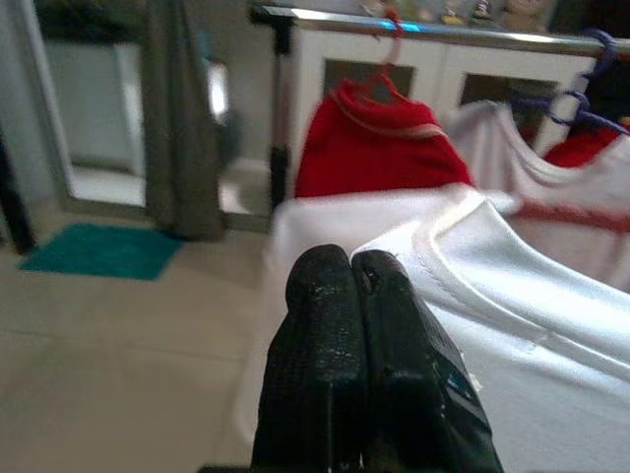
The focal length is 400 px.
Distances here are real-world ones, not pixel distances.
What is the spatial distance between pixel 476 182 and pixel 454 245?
20.07 inches

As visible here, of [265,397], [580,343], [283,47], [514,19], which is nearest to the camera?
[265,397]

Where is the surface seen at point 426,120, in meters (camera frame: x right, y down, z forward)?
(0.123, -0.134, 0.451)

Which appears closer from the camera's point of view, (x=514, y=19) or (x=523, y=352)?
(x=523, y=352)

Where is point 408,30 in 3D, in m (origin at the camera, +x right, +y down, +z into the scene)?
(0.106, -0.248, 0.468)

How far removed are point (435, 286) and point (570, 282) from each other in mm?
42

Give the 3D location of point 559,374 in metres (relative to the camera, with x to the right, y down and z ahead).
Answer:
(0.075, 0.043, 0.123)

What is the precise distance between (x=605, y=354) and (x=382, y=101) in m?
0.42

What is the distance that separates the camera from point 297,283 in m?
0.08

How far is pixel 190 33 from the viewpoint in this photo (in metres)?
1.13

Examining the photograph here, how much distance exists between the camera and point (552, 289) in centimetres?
12.4

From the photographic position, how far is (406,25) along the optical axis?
462 mm

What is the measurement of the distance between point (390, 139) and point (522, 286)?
39.1 centimetres

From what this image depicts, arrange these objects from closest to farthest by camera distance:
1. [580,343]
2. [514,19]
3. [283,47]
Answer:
[580,343] < [283,47] < [514,19]

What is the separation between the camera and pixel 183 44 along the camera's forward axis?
1.14 metres

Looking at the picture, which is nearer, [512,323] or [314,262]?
[314,262]

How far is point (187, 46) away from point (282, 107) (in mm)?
814

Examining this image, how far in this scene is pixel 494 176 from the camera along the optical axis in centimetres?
57.7

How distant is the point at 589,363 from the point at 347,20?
450 mm

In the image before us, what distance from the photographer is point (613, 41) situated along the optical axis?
0.46 metres

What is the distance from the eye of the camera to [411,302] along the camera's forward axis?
0.07 m

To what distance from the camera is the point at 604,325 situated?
120mm

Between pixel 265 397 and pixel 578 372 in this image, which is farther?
pixel 578 372
